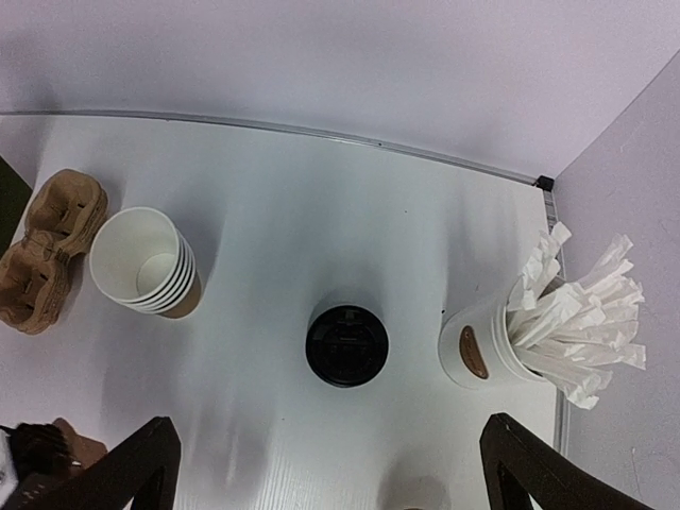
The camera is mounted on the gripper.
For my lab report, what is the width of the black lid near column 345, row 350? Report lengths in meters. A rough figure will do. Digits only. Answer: 0.09
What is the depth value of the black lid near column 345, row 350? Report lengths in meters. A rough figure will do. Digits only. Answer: 0.38
